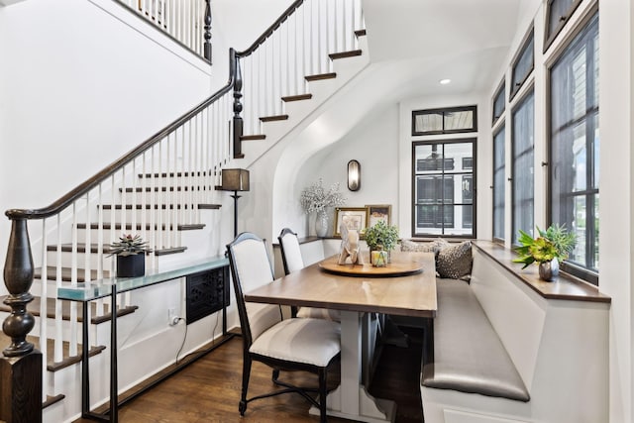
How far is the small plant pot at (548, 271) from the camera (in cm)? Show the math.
Edges: (550, 260), (550, 281)
Physical span ≈ 10.4 cm
Apparent span = 281 - 260 = 21 px
Focal length ≈ 330 px
Depth = focal length · physical span / apparent span = 330 · 10.4 / 21 = 163.4 cm
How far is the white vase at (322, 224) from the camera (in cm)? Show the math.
Edges: (322, 209), (321, 237)
Physical span ≈ 38.6 cm
Apparent span = √((322 - 321)² + (237 - 209)²) = 28 px
Depth = focal length · physical span / apparent span = 330 · 38.6 / 28 = 454.9 cm
